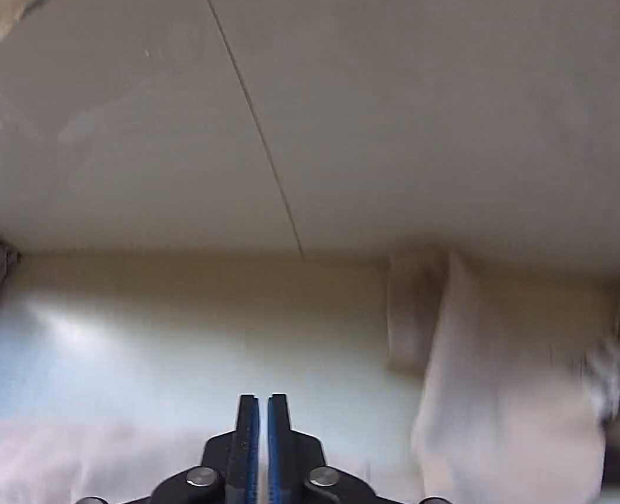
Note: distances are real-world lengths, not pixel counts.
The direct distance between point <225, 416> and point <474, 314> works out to 206 mm.
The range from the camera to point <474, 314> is 248 mm.
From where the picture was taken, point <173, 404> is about 259 mm away.
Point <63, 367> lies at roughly 279 mm from the camera.
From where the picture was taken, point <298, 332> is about 289 mm away.
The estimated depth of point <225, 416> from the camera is 253 mm.
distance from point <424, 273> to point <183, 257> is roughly 222 mm
